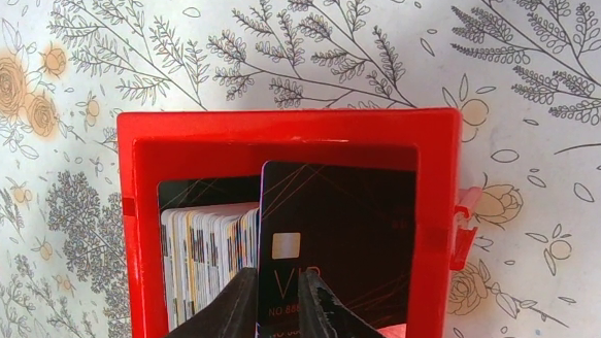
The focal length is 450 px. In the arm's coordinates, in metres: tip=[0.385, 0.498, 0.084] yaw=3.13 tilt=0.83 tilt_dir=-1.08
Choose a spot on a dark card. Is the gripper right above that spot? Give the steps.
Dark card: at (338, 212)
Spot straight below the gripper: (278, 275)
Offset right in the image ≈ 0.017 m
Offset up in the image ≈ 0.020 m
Image right, in the arm's axes = (cos(yaw), sin(yaw)) = (cos(3.13), sin(3.13)) = (-1.000, 0.012)
Image up, in the arm's axes = (-sin(yaw), cos(yaw)) = (-0.012, -1.000)
Move = offset right × image right + offset up × image up = 0.017 × (-1.000, 0.012) + 0.020 × (-0.012, -1.000) = (-0.017, -0.020) m
Target = tip + move = (0.385, 0.498) + (-0.017, -0.020) = (0.368, 0.478) m
Distance to move = √((-0.017)² + (-0.020)²) = 0.026 m
Lined up (within 0.02 m)? 0.026 ≥ 0.02, so no
